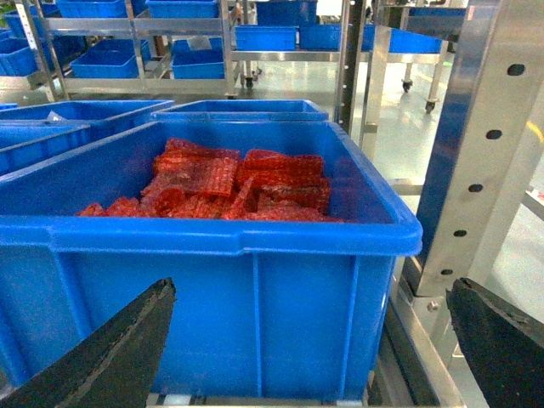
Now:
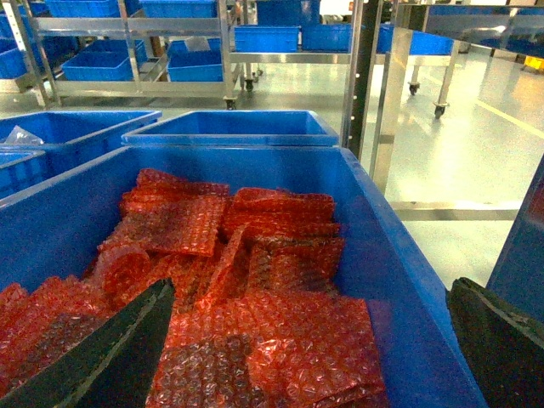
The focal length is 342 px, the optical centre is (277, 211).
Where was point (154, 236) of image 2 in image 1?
[184, 184]
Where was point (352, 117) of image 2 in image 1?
[342, 104]
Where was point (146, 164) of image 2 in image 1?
[172, 135]
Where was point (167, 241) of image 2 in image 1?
[195, 186]
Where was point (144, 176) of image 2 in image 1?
[171, 144]
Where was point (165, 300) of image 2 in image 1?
on the gripper
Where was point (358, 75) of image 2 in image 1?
[346, 66]
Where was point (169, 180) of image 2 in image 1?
[191, 147]
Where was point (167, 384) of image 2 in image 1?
hidden
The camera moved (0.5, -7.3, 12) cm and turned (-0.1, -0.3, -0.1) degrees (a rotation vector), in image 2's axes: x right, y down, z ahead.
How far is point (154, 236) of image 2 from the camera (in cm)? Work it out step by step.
Same point in image 1: (184, 184)
Lens distortion: small
With the camera's turn undone = (184, 184) rotated by (0.1, 0.3, 0.1) degrees = (186, 183)
Parallax in y = 183 - 236 = -53 px
Pixels from centre = 183 - 211 = -28 px
Depth = (focal length * move down - pixels from centre * move ahead) / parallax = (342 * (-7.3) - (-28) * 12) / (-53) = (-2496.6 - (-336)) / (-53) = -2160.6 / (-53) = 40.8 cm
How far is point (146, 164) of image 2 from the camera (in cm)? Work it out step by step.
Same point in image 1: (172, 135)
Lens distortion: small
With the camera's turn undone = (172, 135) rotated by (0.1, 0.3, 0.1) degrees = (174, 134)
Parallax in y = 134 - 164 = -30 px
Pixels from centre = 134 - 211 = -77 px
Depth = (focal length * move down - pixels from centre * move ahead) / parallax = (342 * (-7.3) - (-77) * 12) / (-30) = (-2496.6 - (-924)) / (-30) = -1572.6 / (-30) = 52.4 cm
